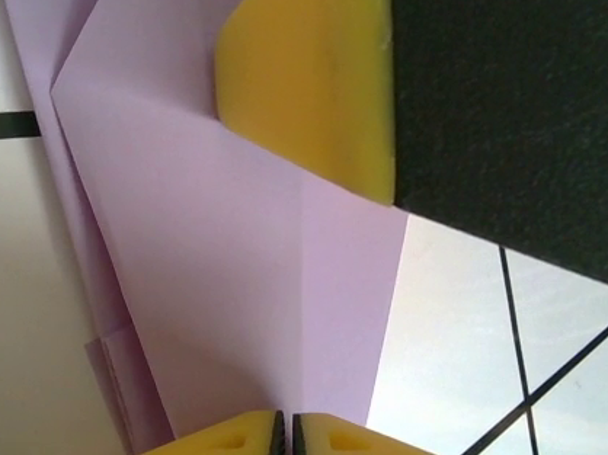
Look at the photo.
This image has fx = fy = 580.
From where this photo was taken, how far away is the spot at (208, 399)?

106 millimetres

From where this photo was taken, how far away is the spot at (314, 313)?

126 millimetres

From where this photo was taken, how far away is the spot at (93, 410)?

90 millimetres

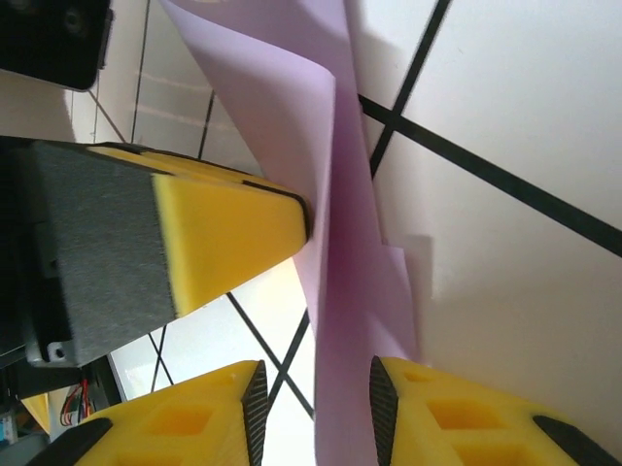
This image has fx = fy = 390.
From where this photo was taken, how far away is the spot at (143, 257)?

93 millimetres

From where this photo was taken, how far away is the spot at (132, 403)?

70 millimetres

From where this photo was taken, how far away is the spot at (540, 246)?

77 millimetres

